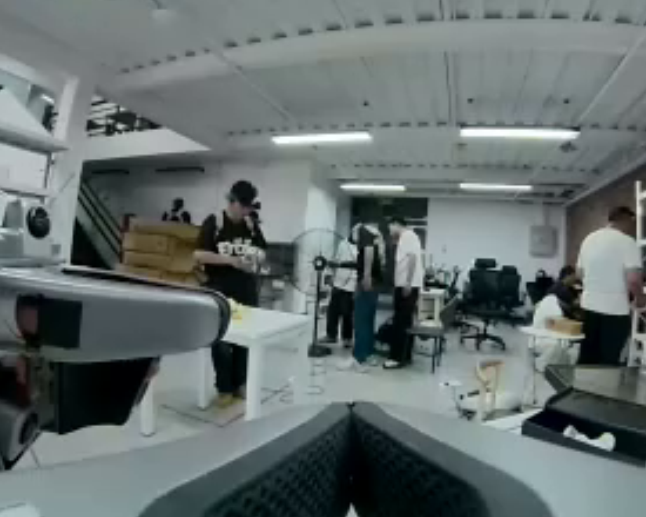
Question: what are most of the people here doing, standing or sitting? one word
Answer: standing

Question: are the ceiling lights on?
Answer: yes, they're lit

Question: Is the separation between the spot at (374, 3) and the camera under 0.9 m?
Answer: no

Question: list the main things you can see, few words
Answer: people, white table, fan, office chairs, cardboard boxes

